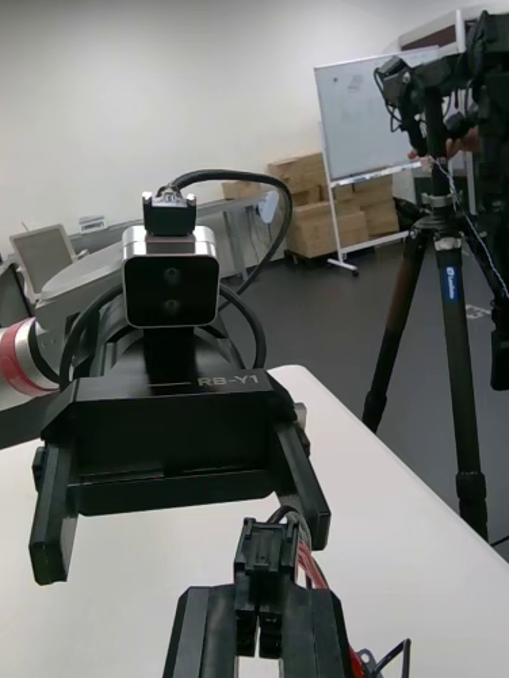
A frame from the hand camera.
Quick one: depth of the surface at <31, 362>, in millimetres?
Around 405 mm.
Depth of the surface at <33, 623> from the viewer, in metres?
Around 0.645 m.
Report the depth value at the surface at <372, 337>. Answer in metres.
Around 3.362 m.
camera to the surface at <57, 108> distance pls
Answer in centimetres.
Around 486.0 cm.
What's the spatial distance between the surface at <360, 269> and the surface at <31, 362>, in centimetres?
Around 473.0 cm.
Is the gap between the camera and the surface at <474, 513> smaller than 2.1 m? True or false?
True.
